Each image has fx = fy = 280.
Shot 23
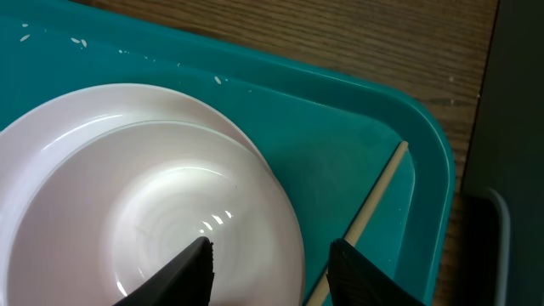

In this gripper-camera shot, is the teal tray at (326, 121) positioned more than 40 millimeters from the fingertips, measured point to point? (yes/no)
Yes
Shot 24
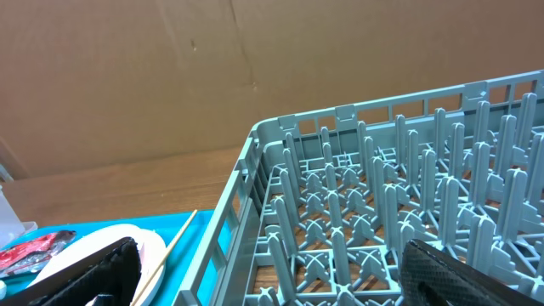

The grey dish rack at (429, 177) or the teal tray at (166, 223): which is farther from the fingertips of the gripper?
The teal tray
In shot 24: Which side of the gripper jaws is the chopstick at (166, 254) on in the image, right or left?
Left
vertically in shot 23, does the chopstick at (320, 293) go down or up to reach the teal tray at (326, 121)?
Up
